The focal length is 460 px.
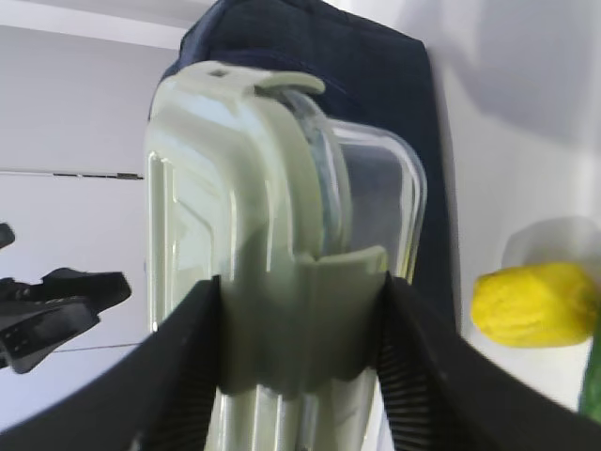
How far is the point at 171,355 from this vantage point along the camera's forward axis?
0.265 feet

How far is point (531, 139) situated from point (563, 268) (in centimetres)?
8.5

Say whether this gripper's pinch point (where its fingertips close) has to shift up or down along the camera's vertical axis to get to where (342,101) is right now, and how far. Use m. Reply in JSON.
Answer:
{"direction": "up", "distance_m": 0.092}

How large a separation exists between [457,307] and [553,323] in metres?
0.110

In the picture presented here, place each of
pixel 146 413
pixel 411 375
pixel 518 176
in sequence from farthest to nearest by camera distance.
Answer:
pixel 518 176
pixel 411 375
pixel 146 413

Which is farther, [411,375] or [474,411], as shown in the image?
[411,375]

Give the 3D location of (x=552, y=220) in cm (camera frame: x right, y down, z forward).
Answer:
(14.4, 0.7, 26.7)

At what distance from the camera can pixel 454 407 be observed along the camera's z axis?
66mm

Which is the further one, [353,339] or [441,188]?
[441,188]

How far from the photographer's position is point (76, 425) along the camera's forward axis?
61mm

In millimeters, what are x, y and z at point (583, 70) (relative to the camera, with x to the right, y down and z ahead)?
(153, -75, 252)

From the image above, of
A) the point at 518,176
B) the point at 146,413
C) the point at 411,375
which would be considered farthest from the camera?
the point at 518,176

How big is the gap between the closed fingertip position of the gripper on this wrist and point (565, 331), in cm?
16.6

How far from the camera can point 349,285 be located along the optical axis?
0.306ft

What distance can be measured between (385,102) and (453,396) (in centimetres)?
27.6

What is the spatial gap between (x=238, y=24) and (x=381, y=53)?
0.399 ft

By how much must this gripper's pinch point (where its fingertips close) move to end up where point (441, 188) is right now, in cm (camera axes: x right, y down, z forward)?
(10.3, -4.0, 21.6)

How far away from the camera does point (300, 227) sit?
89mm

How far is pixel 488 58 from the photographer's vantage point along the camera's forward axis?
31.3 centimetres

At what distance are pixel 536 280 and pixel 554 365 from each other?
0.065 meters

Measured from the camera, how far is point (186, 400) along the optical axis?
79 millimetres

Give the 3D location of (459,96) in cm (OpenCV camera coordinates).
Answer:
(11.4, -8.1, 33.7)

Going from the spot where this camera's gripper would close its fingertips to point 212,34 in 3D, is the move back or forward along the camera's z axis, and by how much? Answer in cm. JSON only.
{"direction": "forward", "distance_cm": 11.5}

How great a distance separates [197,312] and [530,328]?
20.0cm

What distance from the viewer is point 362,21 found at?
0.314 metres

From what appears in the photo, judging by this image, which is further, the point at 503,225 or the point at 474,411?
the point at 503,225

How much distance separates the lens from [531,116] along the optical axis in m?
0.282
